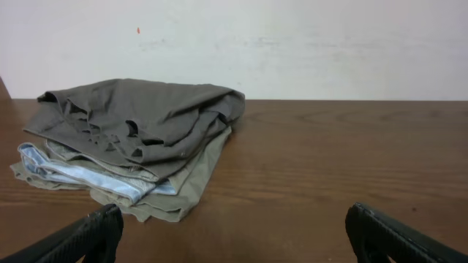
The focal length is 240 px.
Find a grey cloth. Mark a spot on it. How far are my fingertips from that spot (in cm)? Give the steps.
Where the fingertips would meet: at (233, 215), depth ~ 9.5 cm
Grey cloth: at (139, 123), depth ~ 30.1 cm
Forward = object depth - fingertip depth = 30.1 - 9.5 = 20.6 cm
Right of the fingertips ~ -12.2 cm
Down from the fingertips ~ -4.4 cm
Straight-line distance = sqrt(forward**2 + right**2 + down**2) = sqrt(20.6**2 + (-12.2)**2 + (-4.4)**2) = 24.3 cm
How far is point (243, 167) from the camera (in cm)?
38.8
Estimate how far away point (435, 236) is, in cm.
28.4
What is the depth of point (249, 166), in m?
0.39
